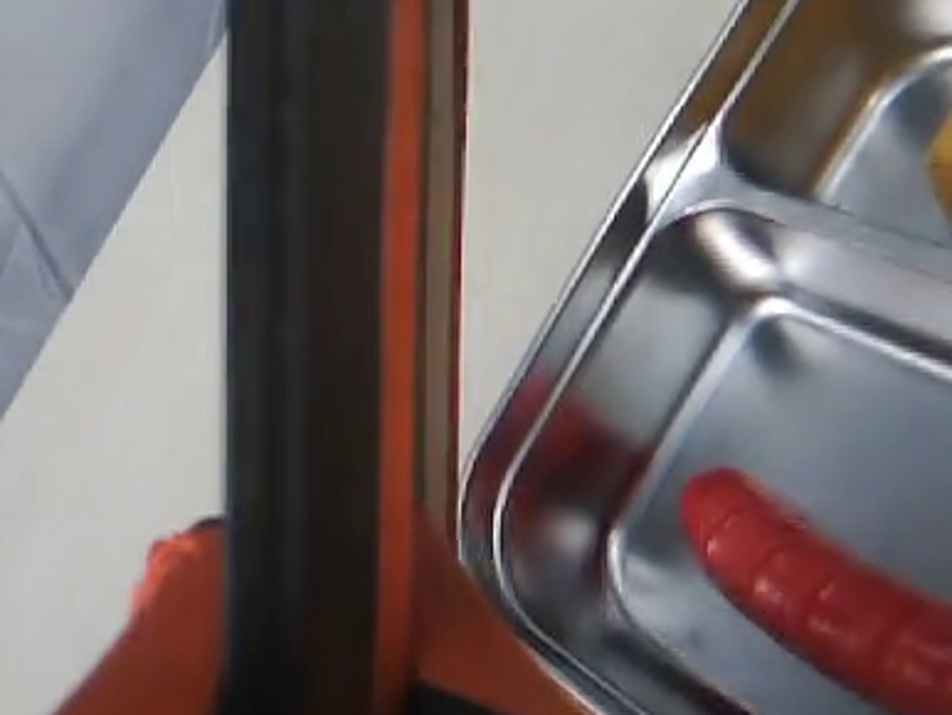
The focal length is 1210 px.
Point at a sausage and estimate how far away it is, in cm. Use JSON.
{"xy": [928, 661], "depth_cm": 26.8}
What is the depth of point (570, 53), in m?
0.46
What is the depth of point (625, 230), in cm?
33.7
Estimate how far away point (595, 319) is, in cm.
33.5
